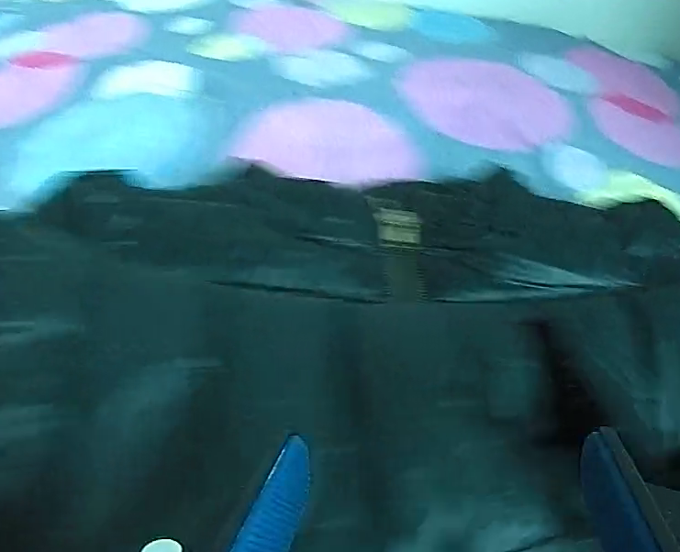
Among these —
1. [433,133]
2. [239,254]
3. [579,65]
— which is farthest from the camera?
[579,65]

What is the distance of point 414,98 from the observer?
440 millimetres

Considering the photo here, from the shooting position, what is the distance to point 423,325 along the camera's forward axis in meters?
0.232

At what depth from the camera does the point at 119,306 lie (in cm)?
21.9

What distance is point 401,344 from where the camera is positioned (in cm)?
22.5

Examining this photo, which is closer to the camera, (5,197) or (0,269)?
(0,269)

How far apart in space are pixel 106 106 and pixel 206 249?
22.6 centimetres

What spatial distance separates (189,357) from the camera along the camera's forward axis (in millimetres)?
209

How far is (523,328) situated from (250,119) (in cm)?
26.1

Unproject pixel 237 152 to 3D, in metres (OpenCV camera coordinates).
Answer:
(-0.071, -0.083, 0.376)

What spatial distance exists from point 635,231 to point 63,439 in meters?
0.315

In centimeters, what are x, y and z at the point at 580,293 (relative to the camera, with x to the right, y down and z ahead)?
(12.2, 0.9, 27.0)

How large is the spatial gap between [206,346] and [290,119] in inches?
9.41

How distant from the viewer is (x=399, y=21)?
0.563 metres

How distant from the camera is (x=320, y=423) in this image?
0.199 metres

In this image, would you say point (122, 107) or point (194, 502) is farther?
point (122, 107)

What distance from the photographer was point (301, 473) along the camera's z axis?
11.4 cm

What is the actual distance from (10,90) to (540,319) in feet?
1.565

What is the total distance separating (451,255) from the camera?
28.7cm

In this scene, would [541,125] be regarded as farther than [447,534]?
Yes

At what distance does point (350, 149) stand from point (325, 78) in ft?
0.350

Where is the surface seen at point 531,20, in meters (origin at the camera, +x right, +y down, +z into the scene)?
(0.222, -0.318, 0.617)

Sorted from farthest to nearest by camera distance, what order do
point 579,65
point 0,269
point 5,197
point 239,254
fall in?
point 579,65
point 5,197
point 239,254
point 0,269
